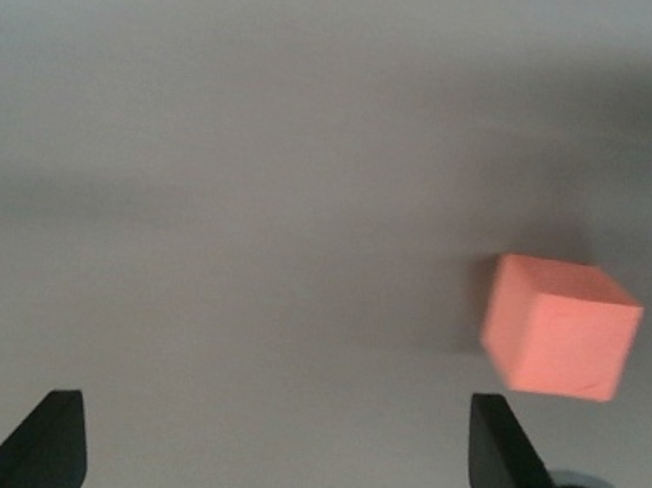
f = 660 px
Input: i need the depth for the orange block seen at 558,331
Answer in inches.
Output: Around 14.4in
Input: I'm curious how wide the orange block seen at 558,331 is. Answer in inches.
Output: Around 3.4in
